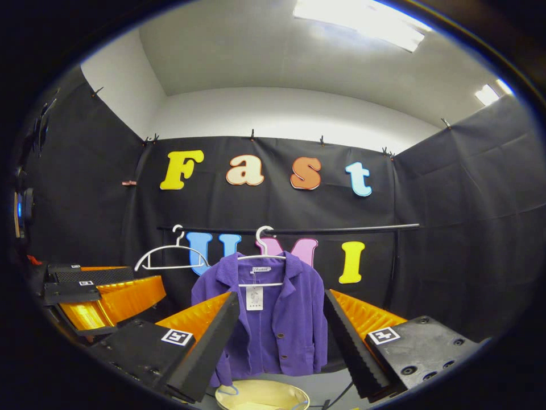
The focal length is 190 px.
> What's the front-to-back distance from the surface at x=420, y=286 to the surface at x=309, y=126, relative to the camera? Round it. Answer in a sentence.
Along the optical axis, the surface at x=309, y=126 lies beyond the surface at x=420, y=286 by 94 centimeters.
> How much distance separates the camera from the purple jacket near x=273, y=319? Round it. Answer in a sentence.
The picture puts the purple jacket near x=273, y=319 at a depth of 44 centimeters.
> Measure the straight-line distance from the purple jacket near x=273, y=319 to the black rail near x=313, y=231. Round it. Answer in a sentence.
The vector from the purple jacket near x=273, y=319 to the black rail near x=313, y=231 has a length of 32 centimeters.
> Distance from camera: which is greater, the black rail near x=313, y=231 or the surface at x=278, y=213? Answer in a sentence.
Out of the black rail near x=313, y=231 and the surface at x=278, y=213, the one further from the camera is the surface at x=278, y=213.
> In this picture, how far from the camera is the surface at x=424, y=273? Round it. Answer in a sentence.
The picture puts the surface at x=424, y=273 at a depth of 78 centimeters.
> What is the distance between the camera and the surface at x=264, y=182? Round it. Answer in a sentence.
The z-distance from the camera to the surface at x=264, y=182 is 110 centimeters.
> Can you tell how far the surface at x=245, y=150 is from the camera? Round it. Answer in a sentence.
The distance between the lens and the surface at x=245, y=150 is 117 centimeters.
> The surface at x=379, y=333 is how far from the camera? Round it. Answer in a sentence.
The estimated depth of the surface at x=379, y=333 from the camera is 6 centimeters.
